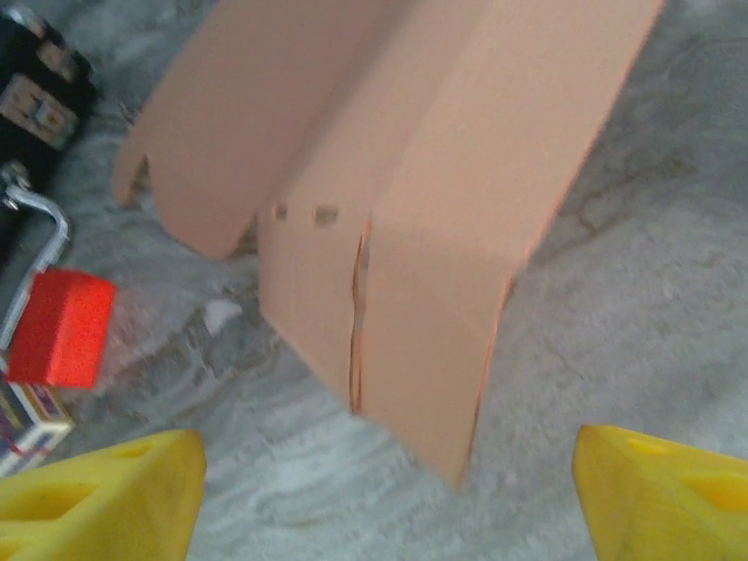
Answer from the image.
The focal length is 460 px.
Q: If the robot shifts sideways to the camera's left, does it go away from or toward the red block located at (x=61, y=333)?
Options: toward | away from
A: toward
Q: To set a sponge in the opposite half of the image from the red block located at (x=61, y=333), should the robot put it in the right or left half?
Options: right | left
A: right
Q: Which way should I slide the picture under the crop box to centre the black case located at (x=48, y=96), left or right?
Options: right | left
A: right
